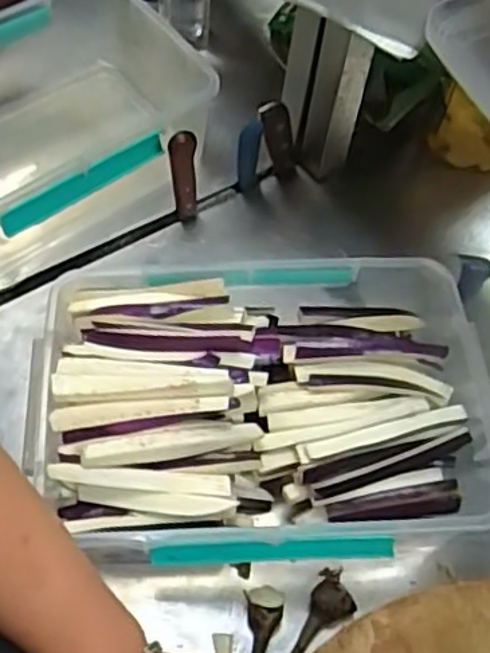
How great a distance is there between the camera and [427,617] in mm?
593

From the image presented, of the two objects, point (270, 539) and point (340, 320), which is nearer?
point (270, 539)

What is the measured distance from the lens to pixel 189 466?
2.071 feet

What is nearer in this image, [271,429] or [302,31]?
[271,429]

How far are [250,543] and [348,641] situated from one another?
97 mm

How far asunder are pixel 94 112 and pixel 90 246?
202 millimetres

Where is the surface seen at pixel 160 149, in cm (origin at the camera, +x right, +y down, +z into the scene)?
(-9.2, -19.1, 80.6)

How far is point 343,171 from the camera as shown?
0.982 m

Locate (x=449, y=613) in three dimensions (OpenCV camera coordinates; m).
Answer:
(0.150, 0.211, 0.596)

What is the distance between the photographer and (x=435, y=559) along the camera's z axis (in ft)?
2.320

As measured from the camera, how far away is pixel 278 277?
0.713 meters

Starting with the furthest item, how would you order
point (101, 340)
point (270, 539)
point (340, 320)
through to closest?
1. point (340, 320)
2. point (101, 340)
3. point (270, 539)

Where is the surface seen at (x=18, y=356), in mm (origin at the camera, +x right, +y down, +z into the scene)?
(-234, 30, 775)

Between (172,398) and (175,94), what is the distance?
1.525ft

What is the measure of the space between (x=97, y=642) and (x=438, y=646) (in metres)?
0.258

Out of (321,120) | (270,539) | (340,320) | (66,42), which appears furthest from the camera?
(66,42)

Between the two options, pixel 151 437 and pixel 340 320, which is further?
pixel 340 320

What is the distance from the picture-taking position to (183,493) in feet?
2.021

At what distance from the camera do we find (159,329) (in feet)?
2.179

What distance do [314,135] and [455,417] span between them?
15.04 inches

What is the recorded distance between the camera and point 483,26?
0.574 meters

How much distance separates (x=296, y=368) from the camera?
2.279 ft
